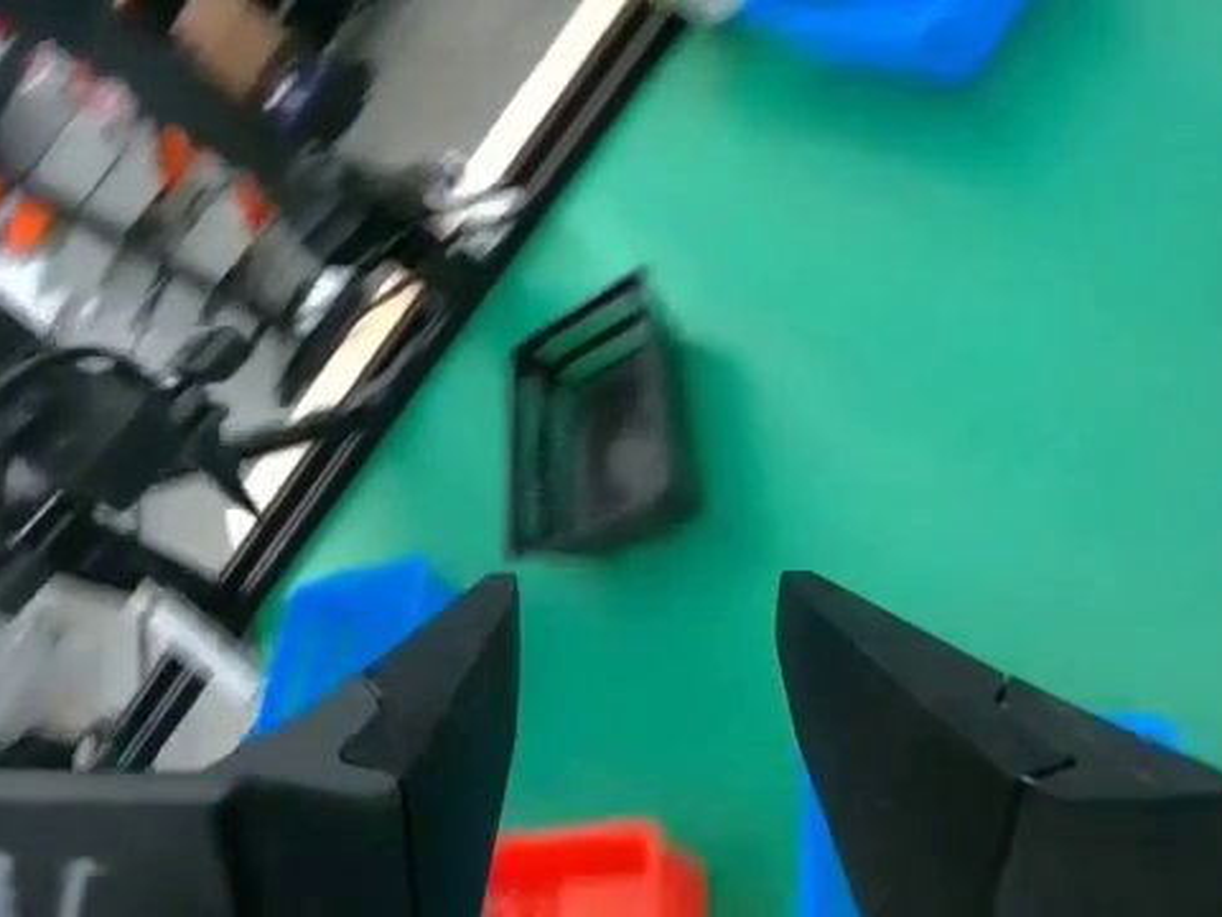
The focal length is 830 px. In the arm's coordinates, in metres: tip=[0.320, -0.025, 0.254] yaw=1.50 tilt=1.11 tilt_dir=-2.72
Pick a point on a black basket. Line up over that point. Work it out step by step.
Black basket: at (602, 467)
Going straight down, the gripper lands at: (1150, 824)
Offset right in the picture ≈ -0.225 m
Offset up in the picture ≈ 0.227 m
Picture right, in the arm's axes = (cos(yaw), sin(yaw)) = (cos(1.50), sin(1.50)) = (0.071, 0.997)
Picture up, in the arm's axes = (-sin(yaw), cos(yaw)) = (-0.997, 0.071)
Move = offset right × picture right + offset up × picture up = -0.225 × (0.071, 0.997) + 0.227 × (-0.997, 0.071) = (-0.242, -0.208) m
Goal = tip + move = (0.320, -0.025) + (-0.242, -0.208) = (0.078, -0.233) m
Length of the move = √((-0.242)² + (-0.208)²) = 0.319 m
Lined up to begin with (within 0.02 m)? 0.319 ≥ 0.02, so no
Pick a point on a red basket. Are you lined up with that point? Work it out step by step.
Red basket: at (596, 869)
Going straight down, the gripper lands at: (1150, 824)
Offset right in the picture ≈ -0.223 m
Offset up in the picture ≈ 0.000 m
Picture right, in the arm's axes = (cos(yaw), sin(yaw)) = (cos(1.50), sin(1.50)) = (0.071, 0.997)
Picture up, in the arm's axes = (-sin(yaw), cos(yaw)) = (-0.997, 0.071)
Move = offset right × picture right + offset up × picture up = -0.223 × (0.071, 0.997) + 0.000 × (-0.997, 0.071) = (-0.016, -0.222) m
Goal = tip + move = (0.320, -0.025) + (-0.016, -0.222) = (0.304, -0.247) m
Length of the move = √((-0.016)² + (-0.222)²) = 0.223 m
Lined up (within 0.02 m)? 0.223 ≥ 0.02, so no
